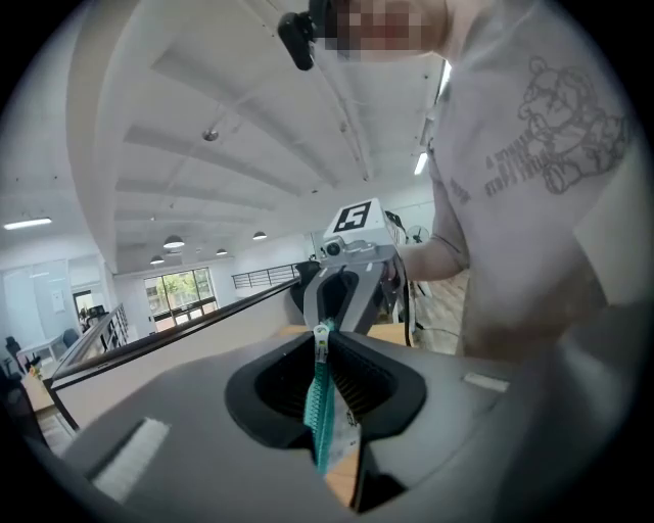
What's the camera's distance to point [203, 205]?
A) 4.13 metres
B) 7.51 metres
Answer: A)
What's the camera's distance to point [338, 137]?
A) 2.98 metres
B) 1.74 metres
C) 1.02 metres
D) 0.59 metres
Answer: A)
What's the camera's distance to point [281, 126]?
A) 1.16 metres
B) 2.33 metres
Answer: B)
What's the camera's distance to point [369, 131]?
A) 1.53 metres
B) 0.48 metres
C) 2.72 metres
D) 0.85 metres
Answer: C)
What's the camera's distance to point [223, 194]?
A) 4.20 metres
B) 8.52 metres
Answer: A)
